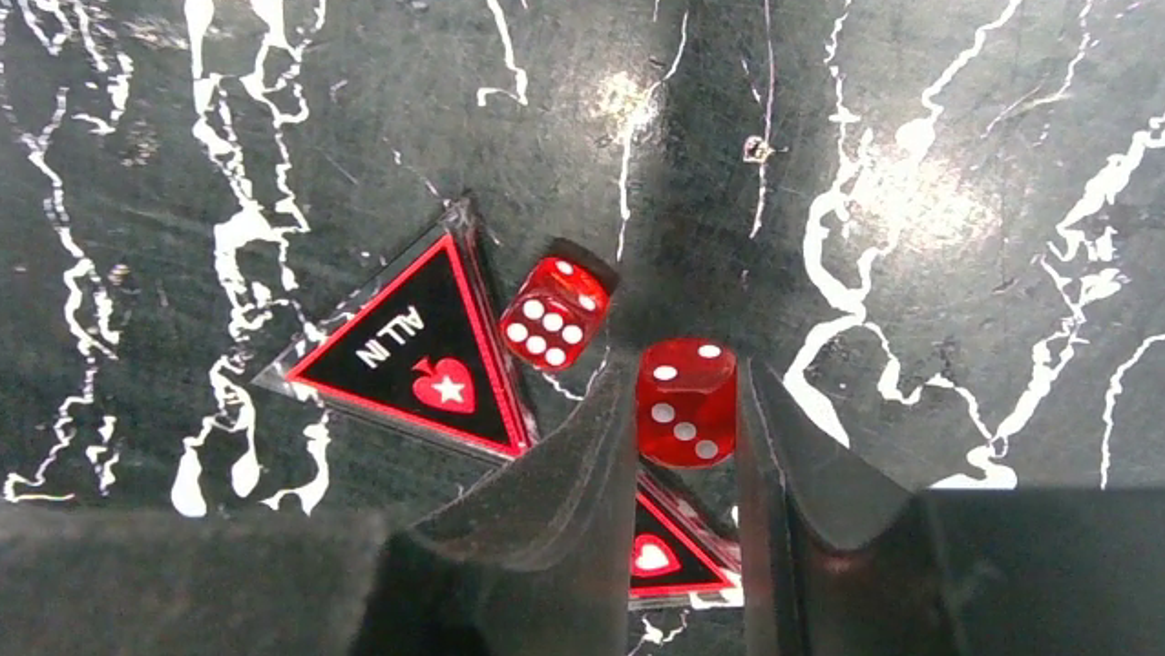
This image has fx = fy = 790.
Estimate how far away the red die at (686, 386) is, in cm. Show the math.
Real span ≈ 2.4 cm
Endpoints: (686, 338), (686, 466)
Span in pixels = 466 - 338 = 128 px
Depth = focal length · real span / span in pixels = 790 · 2.4 / 128 = 14.8 cm
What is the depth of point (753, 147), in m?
0.16
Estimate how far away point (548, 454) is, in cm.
9.7
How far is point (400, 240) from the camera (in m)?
0.18
